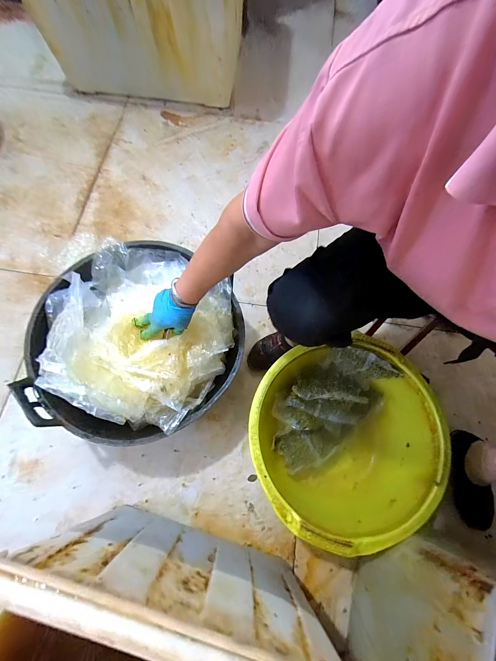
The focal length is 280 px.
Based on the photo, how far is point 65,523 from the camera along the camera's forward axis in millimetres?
650

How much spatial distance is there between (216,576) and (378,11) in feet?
2.047

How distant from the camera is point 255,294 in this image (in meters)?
0.862

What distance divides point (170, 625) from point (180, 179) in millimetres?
1120

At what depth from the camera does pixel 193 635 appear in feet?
0.836

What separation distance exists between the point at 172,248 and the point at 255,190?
0.432 metres

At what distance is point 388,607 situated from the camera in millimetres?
429

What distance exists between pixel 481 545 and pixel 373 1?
2.691m

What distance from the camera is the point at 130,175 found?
3.206 feet

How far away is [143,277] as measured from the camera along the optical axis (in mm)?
670

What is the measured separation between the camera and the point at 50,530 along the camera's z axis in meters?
0.641

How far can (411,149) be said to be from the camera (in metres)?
0.193

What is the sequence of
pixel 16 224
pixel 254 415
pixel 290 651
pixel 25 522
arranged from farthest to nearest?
pixel 16 224, pixel 25 522, pixel 254 415, pixel 290 651

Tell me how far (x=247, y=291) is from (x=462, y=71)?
2.328ft

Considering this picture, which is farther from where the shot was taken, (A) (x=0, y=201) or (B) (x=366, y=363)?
(A) (x=0, y=201)

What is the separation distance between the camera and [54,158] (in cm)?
100.9

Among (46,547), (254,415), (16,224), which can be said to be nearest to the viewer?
(46,547)

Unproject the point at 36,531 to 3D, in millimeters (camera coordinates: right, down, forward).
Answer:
(-493, 469, 640)

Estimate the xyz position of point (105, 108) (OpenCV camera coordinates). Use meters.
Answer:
(-0.523, -0.817, 1.055)

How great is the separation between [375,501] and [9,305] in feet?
3.613

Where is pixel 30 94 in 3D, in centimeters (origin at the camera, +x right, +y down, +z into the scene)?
(-80.0, -87.0, 106.1)

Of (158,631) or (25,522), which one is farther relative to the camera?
(25,522)

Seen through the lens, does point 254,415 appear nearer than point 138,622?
No
